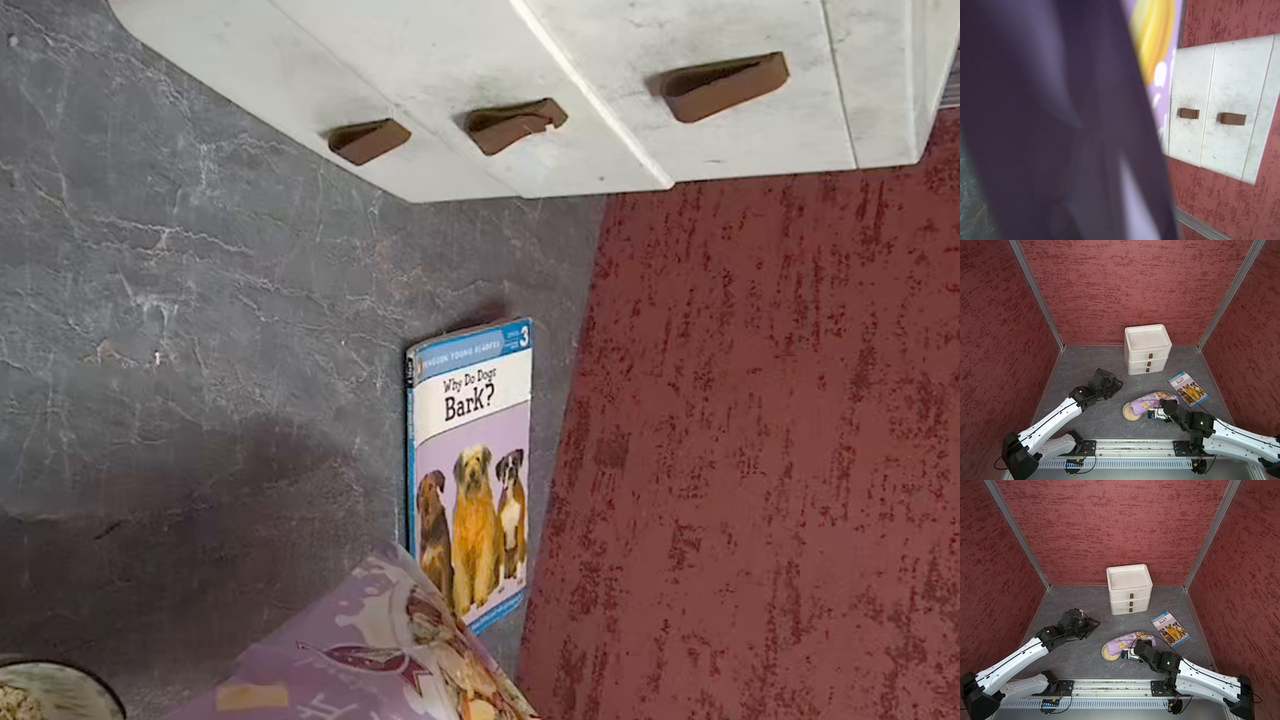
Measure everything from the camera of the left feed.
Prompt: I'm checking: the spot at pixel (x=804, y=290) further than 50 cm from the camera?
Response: Yes

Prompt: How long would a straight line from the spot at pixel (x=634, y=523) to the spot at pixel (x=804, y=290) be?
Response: 25.2 cm

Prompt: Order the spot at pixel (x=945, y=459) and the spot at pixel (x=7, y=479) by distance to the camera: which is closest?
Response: The spot at pixel (x=7, y=479)

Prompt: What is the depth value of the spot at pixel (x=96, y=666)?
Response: 29.0 cm

